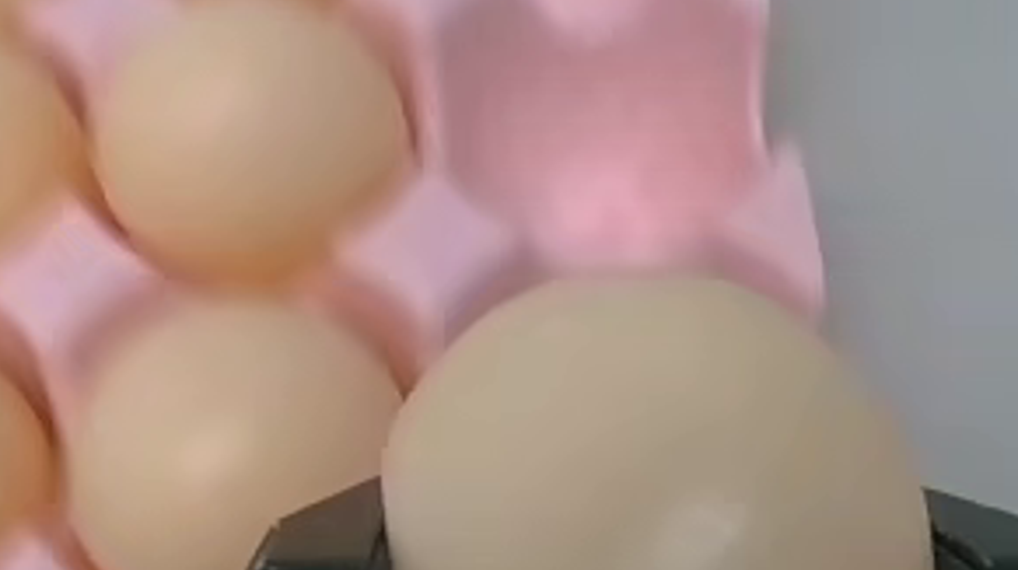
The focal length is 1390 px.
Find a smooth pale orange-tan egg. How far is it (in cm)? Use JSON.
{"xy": [232, 414], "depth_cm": 14.0}
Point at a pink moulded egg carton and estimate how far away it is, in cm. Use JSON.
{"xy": [564, 8], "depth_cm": 19.4}
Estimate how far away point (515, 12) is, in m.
0.19
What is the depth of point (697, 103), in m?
0.19
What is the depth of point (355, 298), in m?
0.16
